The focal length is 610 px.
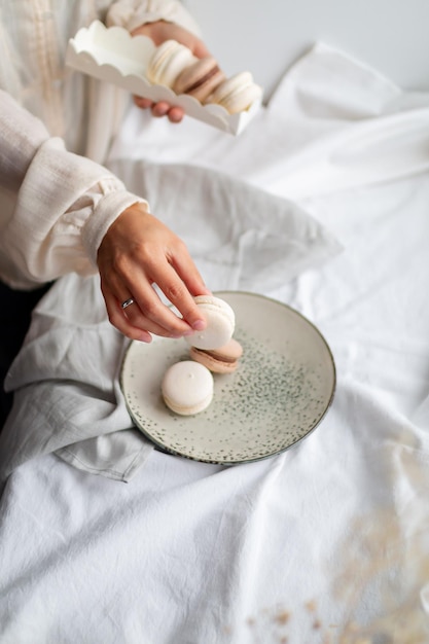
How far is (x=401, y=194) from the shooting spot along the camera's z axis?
43.4 inches

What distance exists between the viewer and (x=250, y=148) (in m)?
1.17

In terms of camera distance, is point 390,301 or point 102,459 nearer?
point 102,459

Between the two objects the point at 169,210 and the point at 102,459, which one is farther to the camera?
the point at 169,210

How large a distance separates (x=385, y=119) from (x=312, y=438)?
67 cm

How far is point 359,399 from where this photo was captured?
30.7 inches

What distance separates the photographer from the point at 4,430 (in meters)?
0.82

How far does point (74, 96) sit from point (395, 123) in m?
0.59

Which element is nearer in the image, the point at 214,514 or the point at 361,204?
the point at 214,514

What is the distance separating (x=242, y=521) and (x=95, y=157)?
2.52ft

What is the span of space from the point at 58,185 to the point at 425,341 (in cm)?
55

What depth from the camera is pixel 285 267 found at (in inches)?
38.1

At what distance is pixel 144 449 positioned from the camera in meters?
0.73

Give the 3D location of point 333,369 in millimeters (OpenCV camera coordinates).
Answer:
(155, 62, 791)

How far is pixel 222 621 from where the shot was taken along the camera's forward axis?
0.61 m

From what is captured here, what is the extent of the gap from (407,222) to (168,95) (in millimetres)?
454

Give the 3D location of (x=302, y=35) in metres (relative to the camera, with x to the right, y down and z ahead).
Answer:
(0.17, -0.55, 1.17)

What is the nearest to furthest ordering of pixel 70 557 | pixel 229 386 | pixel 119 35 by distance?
pixel 70 557, pixel 229 386, pixel 119 35

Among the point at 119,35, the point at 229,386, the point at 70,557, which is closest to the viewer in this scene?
the point at 70,557

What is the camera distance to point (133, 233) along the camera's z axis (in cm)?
70

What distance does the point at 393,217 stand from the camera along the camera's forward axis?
106 centimetres

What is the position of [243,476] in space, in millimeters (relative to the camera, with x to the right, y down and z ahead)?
(33, 180, 708)

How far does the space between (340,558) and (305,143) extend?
2.49ft
